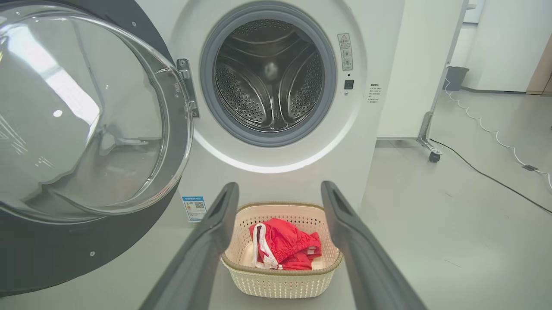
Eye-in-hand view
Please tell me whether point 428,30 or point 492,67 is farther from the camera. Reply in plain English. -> Between point 428,30 and point 492,67, the more distant from the lens is point 492,67.
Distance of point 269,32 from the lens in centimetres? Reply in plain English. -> Relative to the camera, point 269,32 sits at a depth of 66.2 cm.
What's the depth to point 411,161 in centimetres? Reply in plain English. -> As far as I can tell, point 411,161 is 105.0 cm from the camera.
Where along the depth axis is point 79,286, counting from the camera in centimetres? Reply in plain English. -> Point 79,286 lies at roughly 50.0 cm from the camera.
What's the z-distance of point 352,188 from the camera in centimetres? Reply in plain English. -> The depth of point 352,188 is 61.5 cm.
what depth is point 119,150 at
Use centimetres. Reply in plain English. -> Point 119,150 has a depth from the camera of 31.2 cm.
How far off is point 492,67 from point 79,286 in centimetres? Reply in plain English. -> distance from point 79,286 to point 492,67 is roughly 374.6 cm
